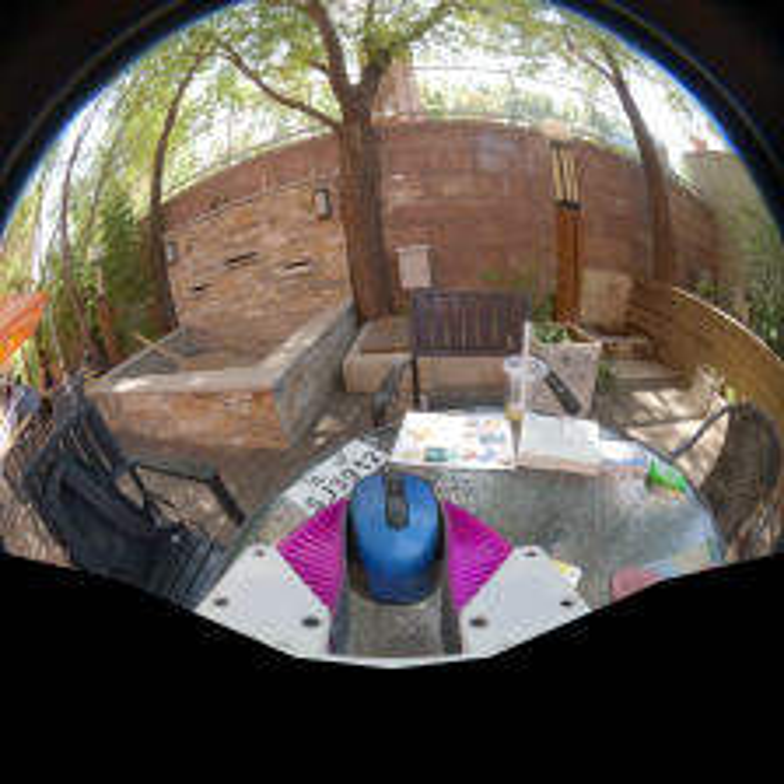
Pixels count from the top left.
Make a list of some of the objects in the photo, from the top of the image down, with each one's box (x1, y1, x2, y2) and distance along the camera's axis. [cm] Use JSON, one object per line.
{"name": "lamp post", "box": [539, 119, 584, 322], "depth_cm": 136.3}
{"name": "white box", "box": [396, 245, 430, 290], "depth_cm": 293.8}
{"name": "black chair", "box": [371, 290, 581, 427], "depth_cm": 115.4}
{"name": "stone planter", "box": [532, 322, 602, 416], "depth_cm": 153.9}
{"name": "clear plastic cup", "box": [504, 357, 550, 420], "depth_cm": 51.6}

